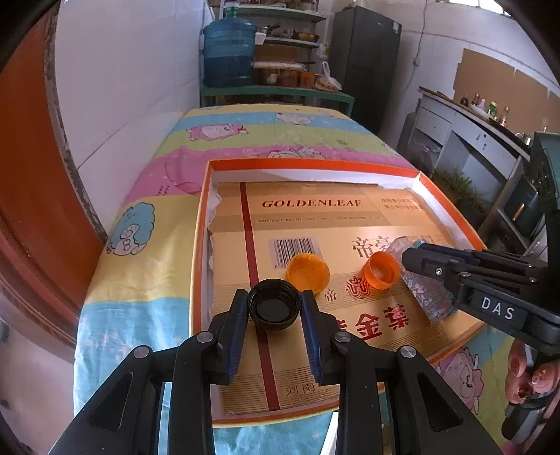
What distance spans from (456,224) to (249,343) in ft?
0.914

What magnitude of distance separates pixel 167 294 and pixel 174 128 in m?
0.425

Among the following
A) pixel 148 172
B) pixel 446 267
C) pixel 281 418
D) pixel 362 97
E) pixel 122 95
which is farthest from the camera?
pixel 362 97

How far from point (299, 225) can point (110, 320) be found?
17.8cm

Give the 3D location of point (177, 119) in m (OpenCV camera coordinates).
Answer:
(-0.260, -0.318, 0.467)

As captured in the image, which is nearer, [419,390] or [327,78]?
[419,390]

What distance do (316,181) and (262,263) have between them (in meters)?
0.142

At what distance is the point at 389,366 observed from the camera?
0.201 ft

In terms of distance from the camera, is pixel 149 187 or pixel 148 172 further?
pixel 148 172

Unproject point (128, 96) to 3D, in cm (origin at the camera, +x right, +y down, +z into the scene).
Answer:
(-20.0, -19.5, 19.2)

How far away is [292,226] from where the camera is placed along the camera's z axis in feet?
0.625

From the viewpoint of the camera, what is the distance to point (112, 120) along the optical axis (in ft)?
0.557

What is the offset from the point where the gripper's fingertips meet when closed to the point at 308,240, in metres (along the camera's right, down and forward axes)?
(0.028, -0.034, 0.050)

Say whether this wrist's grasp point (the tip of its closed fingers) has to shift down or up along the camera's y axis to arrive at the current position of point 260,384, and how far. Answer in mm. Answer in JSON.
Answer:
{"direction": "down", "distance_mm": 50}

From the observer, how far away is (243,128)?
0.391 m

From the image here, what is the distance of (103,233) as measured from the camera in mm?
172

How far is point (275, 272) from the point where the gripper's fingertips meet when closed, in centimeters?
2.8

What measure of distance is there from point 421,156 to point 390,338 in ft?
5.457

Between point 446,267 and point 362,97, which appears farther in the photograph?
point 362,97

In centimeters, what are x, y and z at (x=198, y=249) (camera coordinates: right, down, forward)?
(-5.1, 0.6, 13.7)

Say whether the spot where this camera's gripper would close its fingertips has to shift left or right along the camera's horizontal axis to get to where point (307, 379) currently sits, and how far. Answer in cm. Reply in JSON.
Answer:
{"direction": "right", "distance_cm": 1.9}

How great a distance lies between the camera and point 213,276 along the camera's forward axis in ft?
0.489

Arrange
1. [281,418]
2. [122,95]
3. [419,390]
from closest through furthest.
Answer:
[419,390]
[281,418]
[122,95]

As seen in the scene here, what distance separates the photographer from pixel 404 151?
1391 millimetres

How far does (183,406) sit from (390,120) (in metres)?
2.652

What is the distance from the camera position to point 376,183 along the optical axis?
268mm

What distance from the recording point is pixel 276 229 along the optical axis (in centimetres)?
18.6
